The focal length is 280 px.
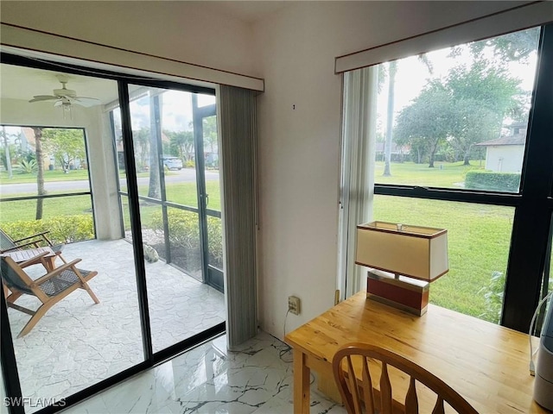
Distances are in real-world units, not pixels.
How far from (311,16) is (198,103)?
1.00 m

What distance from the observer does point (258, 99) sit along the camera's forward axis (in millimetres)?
2186

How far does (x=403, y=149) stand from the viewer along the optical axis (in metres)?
1.70

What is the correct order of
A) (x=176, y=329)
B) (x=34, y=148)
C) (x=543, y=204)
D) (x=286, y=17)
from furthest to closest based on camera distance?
(x=176, y=329)
(x=286, y=17)
(x=34, y=148)
(x=543, y=204)

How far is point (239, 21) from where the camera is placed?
6.74 ft

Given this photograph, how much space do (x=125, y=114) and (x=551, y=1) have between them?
2.10 metres

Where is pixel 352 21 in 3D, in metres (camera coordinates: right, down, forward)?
(0.42, -1.04, 1.59)

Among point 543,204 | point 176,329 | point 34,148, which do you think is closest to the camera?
point 543,204

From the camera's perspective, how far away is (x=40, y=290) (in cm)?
177

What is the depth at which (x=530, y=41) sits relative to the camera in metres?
1.25

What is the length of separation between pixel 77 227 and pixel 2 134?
0.63 meters

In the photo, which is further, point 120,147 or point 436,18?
point 120,147

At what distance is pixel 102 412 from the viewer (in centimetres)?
167

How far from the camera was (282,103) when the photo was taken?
2035 millimetres

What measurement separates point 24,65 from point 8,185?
63 cm

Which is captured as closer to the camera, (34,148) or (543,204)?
(543,204)

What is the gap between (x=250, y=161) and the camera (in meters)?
2.19

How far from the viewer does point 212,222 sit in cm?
243

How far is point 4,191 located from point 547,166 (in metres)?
2.65

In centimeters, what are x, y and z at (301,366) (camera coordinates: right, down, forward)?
(11, 72, 127)

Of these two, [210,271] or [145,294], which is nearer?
[145,294]

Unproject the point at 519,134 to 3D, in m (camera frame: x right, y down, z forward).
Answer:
(1.13, -0.33, 1.31)

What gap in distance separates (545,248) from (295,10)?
1.91 m
